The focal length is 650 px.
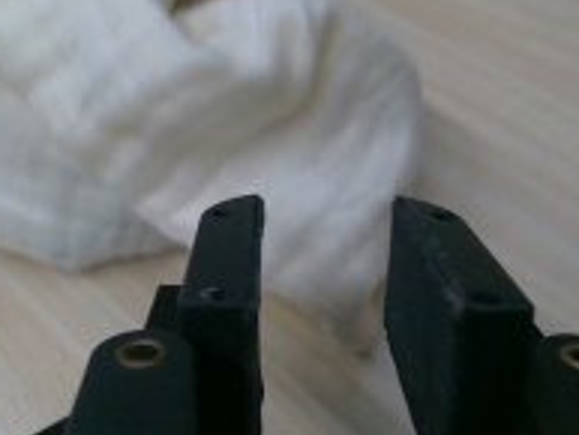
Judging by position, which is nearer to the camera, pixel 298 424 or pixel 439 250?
pixel 439 250

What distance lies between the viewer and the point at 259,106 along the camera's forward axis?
12.5cm

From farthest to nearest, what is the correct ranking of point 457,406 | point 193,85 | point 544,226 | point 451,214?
point 544,226
point 193,85
point 451,214
point 457,406

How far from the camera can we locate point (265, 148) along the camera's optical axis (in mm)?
130

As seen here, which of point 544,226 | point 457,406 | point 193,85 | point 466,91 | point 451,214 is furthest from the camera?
point 466,91

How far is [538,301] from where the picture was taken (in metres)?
0.143

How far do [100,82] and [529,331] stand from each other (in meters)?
0.089

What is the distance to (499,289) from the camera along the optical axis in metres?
0.075

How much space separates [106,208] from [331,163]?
0.053m

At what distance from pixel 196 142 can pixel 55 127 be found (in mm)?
29

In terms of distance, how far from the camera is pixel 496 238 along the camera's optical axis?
15.1cm

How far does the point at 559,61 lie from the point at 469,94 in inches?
1.06

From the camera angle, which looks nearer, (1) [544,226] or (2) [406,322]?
(2) [406,322]

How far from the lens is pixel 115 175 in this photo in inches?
5.19

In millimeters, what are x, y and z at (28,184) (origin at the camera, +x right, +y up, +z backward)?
(-60, 8, -148)

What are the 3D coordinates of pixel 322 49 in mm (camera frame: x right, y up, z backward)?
(6, 32, -125)

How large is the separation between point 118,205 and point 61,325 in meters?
0.030

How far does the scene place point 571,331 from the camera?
13.9cm

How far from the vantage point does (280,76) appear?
0.121 metres

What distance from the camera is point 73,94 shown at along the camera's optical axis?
126 mm

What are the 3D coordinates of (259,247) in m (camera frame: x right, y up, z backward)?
(-0.004, -0.004, -0.084)

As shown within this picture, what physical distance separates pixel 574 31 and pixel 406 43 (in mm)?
46
